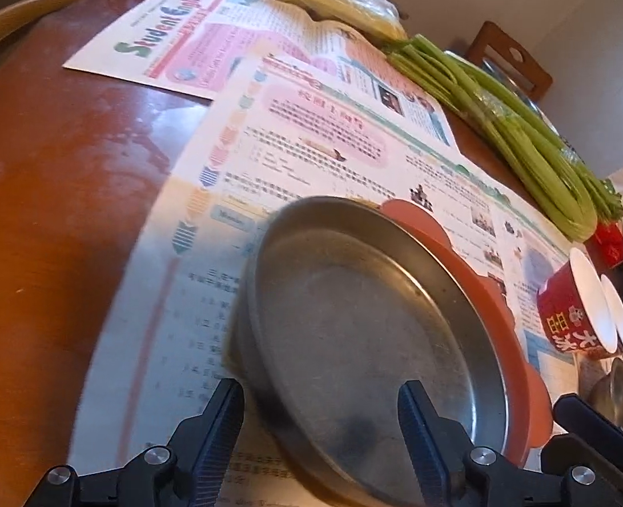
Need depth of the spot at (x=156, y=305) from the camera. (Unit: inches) 5.4
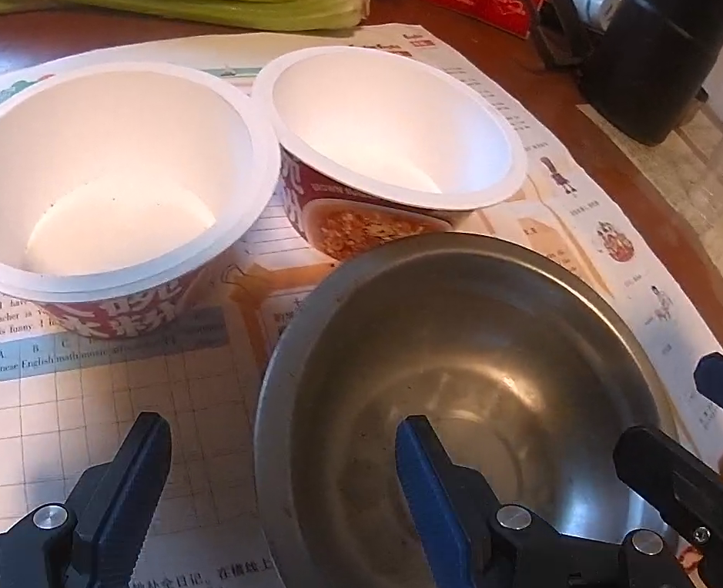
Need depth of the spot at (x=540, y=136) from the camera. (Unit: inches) 11.9
